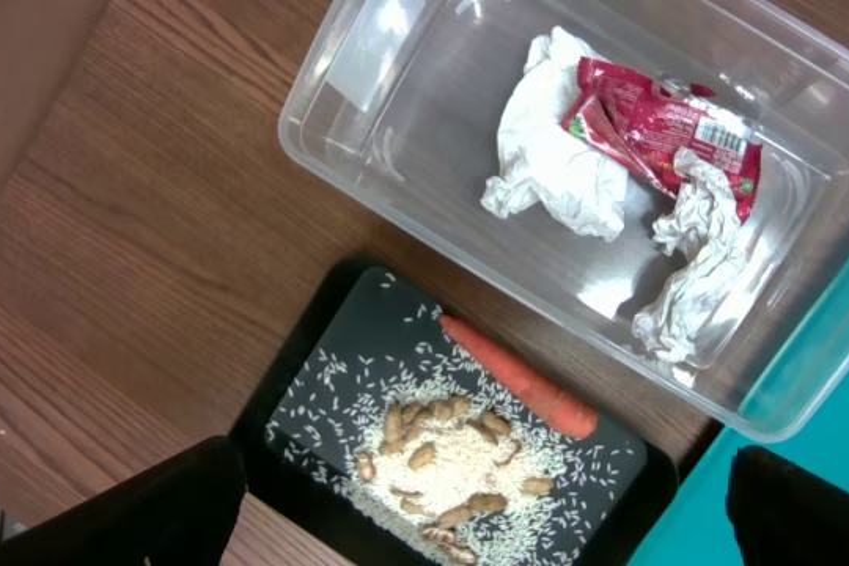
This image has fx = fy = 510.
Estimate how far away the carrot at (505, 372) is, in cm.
34.7
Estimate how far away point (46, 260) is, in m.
0.39
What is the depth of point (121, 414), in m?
0.39
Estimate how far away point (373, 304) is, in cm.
37.2
